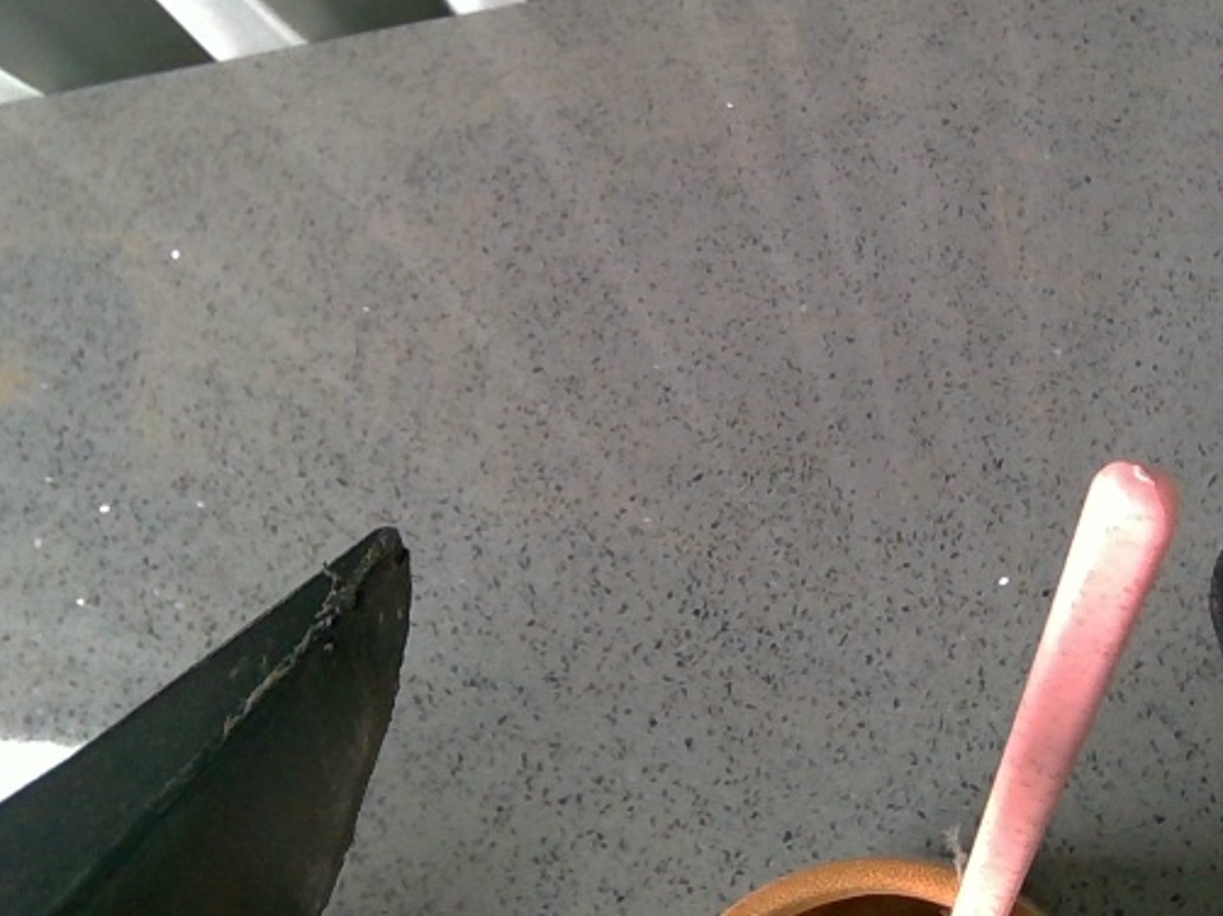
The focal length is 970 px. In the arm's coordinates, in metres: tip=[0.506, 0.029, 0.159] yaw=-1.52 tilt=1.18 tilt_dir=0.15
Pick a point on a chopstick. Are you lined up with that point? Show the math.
Chopstick: at (1063, 685)
Where the gripper would land if lowered vertically: (922, 860)
Offset right in the picture: about 0.024 m
Offset up in the picture: about -0.013 m, after correcting for the viewing angle (in raw pixels, the point is above the landing spot)
Picture right, in the arm's axes = (cos(yaw), sin(yaw)) = (cos(-1.52), sin(-1.52)) = (0.051, -0.999)
Picture up, in the arm's axes = (-sin(yaw), cos(yaw)) = (0.999, 0.051)
Move = offset right * picture right + offset up * picture up = 0.024 * (0.051, -0.999) + (-0.013) * (0.999, 0.051) = (-0.012, -0.025) m
Target = tip + move = (0.506, 0.029) + (-0.012, -0.025) = (0.494, 0.004) m
Distance to move = sqrt((-0.012)^2 + (-0.025)^2) = 0.028 m
Lined up (within 0.02 m)? 0.028 >= 0.02, so no
